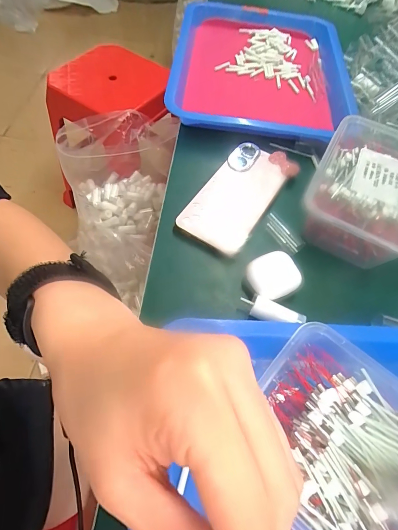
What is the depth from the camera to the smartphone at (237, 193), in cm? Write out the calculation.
Edge pixels: (278, 151), (208, 245)
Actual size parallel to the image plane ≈ 13.7 cm
Size in pixels = √((278 - 208)² + (245 - 151)²) = 117 px
Focal length ≈ 310 px
Depth = focal length · actual size / size in pixels = 310 · 13.7 / 117 = 36.3 cm
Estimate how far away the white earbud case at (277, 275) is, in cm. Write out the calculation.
Edge pixels: (248, 287), (295, 263)
Actual size parallel to the image plane ≈ 5.1 cm
Size in pixels = √((295 - 248)² + (287 - 263)²) = 53 px
Depth = focal length · actual size / size in pixels = 310 · 5.1 / 53 = 29.8 cm
